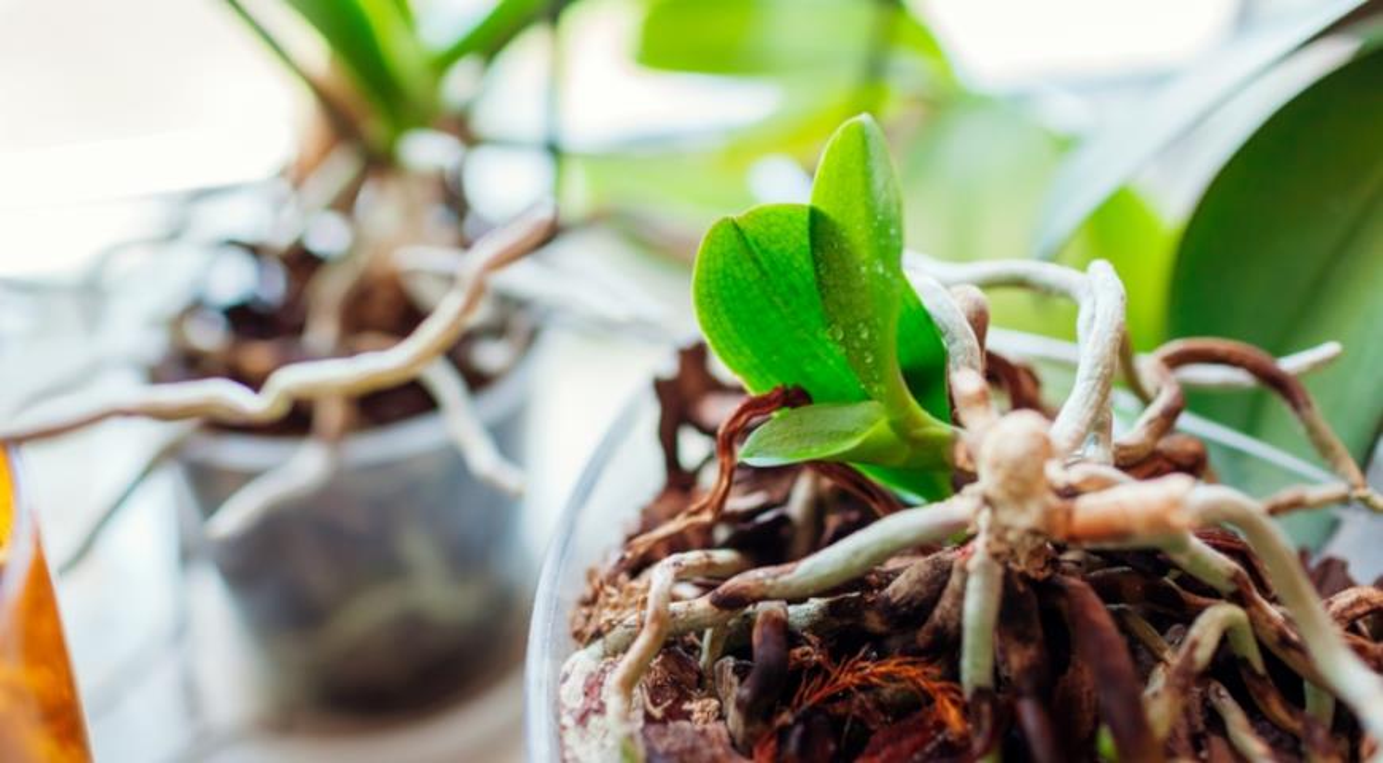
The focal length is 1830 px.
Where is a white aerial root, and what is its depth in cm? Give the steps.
Location: (539, 288)
Opposite edges: (393, 259), (670, 317)
Size in the image = √((670 - 393)² + (317 - 259)²) = 283 px
True size ≈ 8.8 cm
Distance = focal length · true size / size in the image = 1830 · 8.8 / 283 = 56.9 cm
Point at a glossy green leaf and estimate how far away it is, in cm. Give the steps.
Location: (868, 266)
Opposite edges: (843, 126), (897, 425)
Size in the image = √((897 - 843)² + (425 - 126)²) = 304 px
True size ≈ 5.9 cm
Distance = focal length · true size / size in the image = 1830 · 5.9 / 304 = 35.5 cm
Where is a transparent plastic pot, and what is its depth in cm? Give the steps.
Location: (372, 563)
Opposite edges: (232, 601), (515, 525)
Size in the image = √((515 - 232)² + (601 - 525)²) = 293 px
True size ≈ 9.3 cm
Distance = focal length · true size / size in the image = 1830 · 9.3 / 293 = 58.1 cm
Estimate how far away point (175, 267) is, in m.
0.62
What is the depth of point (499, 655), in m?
0.62
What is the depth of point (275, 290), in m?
0.63
